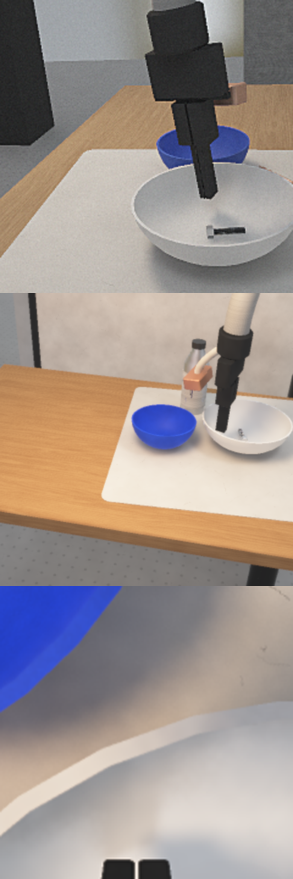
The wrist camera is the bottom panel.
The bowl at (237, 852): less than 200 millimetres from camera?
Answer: Yes.
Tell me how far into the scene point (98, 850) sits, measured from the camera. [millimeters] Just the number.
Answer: 114
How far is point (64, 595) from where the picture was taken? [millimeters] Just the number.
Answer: 87
